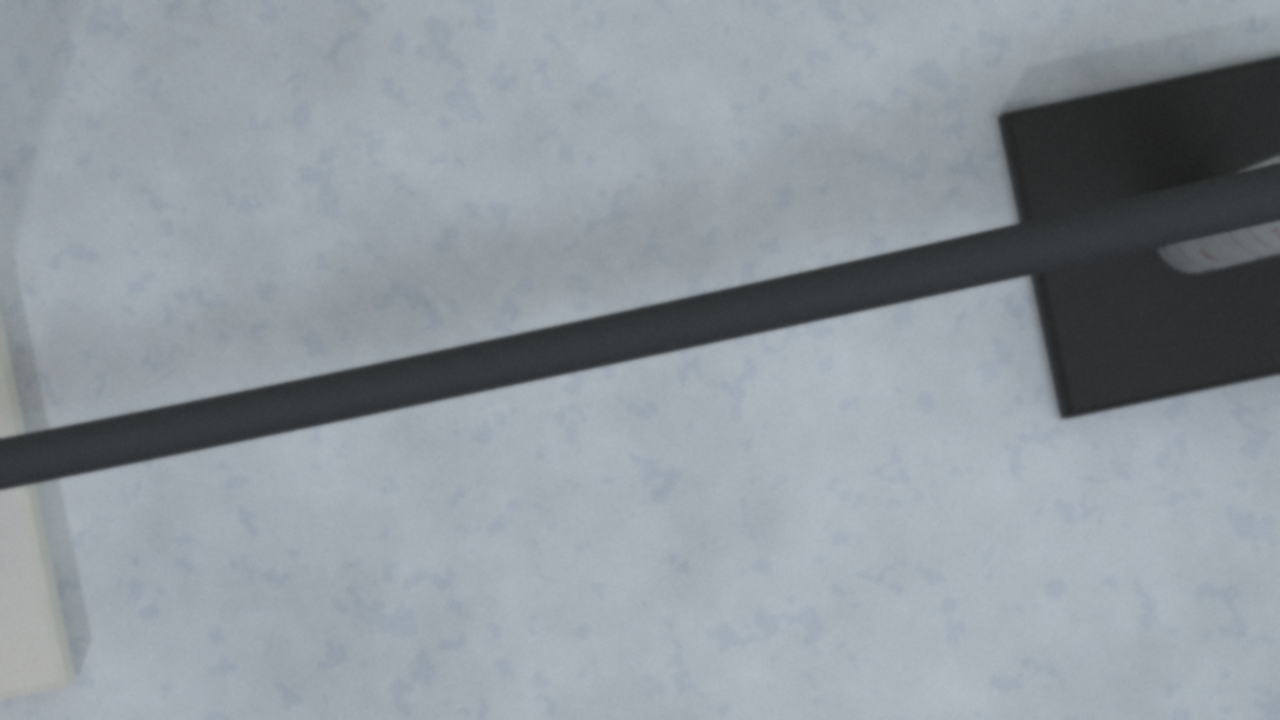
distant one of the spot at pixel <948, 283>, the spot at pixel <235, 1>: The spot at pixel <235, 1>
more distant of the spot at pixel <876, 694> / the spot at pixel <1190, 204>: The spot at pixel <876, 694>
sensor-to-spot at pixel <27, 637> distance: 0.714 metres
